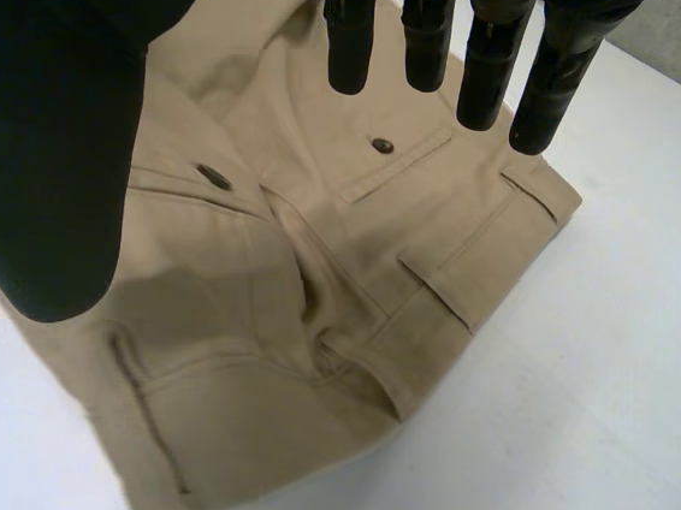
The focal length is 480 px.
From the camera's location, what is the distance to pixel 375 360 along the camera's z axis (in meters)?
0.24

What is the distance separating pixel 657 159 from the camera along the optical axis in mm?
457

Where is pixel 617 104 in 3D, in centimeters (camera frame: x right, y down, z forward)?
(30.5, -16.6, 52.4)

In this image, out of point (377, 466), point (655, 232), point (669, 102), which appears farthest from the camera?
point (669, 102)

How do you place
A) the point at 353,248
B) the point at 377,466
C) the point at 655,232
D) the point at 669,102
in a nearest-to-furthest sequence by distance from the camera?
the point at 377,466, the point at 353,248, the point at 655,232, the point at 669,102

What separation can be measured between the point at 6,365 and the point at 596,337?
0.31 meters

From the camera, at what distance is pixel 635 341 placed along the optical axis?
0.962 feet

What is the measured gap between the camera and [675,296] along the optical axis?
32.9 centimetres

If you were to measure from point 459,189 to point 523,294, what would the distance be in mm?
86

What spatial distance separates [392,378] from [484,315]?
2.94 inches

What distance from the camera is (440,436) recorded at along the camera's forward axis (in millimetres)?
228

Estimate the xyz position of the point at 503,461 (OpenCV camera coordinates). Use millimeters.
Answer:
(78, 99, 228)

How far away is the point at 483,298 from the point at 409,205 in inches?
3.04

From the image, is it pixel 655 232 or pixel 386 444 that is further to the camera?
pixel 655 232

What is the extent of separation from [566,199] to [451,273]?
0.430 feet

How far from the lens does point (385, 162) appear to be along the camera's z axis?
1.090 ft

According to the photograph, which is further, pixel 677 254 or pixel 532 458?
pixel 677 254

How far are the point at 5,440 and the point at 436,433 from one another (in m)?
0.19

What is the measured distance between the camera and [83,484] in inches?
7.25

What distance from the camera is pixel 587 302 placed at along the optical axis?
11.98 inches

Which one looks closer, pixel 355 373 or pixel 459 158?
pixel 355 373

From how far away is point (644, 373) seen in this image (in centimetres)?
27.9

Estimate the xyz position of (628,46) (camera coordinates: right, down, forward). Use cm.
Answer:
(38.3, -27.8, 63.3)
